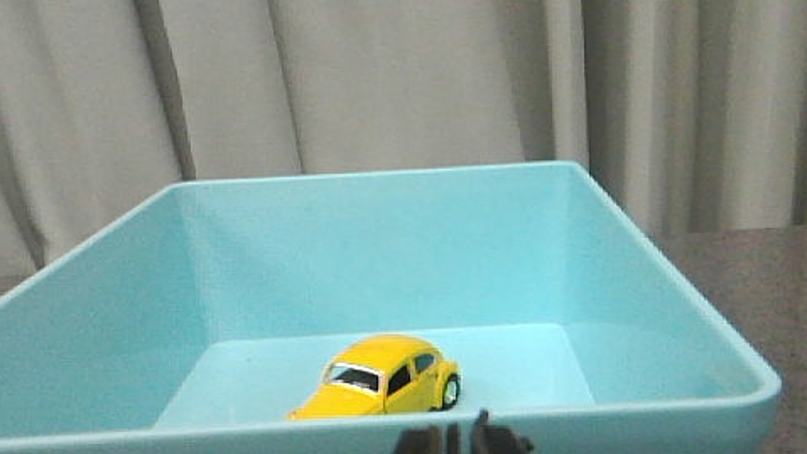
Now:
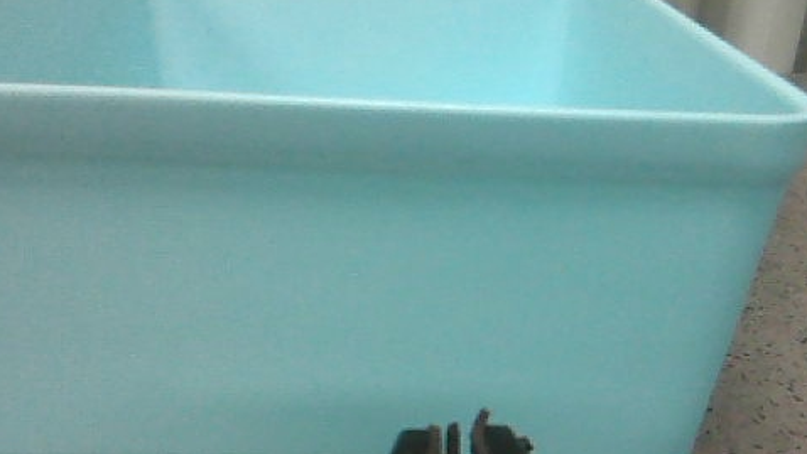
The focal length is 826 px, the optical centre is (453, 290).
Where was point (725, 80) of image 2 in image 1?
[701, 331]
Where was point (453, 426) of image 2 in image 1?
on the gripper
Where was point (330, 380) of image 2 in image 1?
out of view
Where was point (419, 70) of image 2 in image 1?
[436, 279]
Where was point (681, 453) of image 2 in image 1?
out of view
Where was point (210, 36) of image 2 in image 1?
[245, 269]
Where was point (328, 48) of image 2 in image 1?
[352, 268]
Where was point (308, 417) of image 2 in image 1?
out of view
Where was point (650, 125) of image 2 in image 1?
[630, 416]
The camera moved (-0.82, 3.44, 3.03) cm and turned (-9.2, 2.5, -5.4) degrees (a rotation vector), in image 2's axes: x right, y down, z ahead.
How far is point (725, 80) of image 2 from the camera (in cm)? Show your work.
Same point in image 1: (701, 331)
Lens distortion: small
Without the rotation = (701, 331) rotated by (9.2, -2.5, 5.4) degrees = (664, 220)
Shift in y = 220 - 80 = 140 px
Pixels from centre = 220 - 290 = -70 px
Depth = (focal length * move down - pixels from centre * move ahead) / shift = (826 * 3.44 - (-70) * 3.03) / 140 = (2841.44 - (-212.1)) / 140 = 3053.54 / 140 = 21.8 cm
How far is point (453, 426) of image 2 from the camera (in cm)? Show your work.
Same point in image 1: it moves with the camera, so can't triangulate
Depth by eye ≈ 13.2 cm
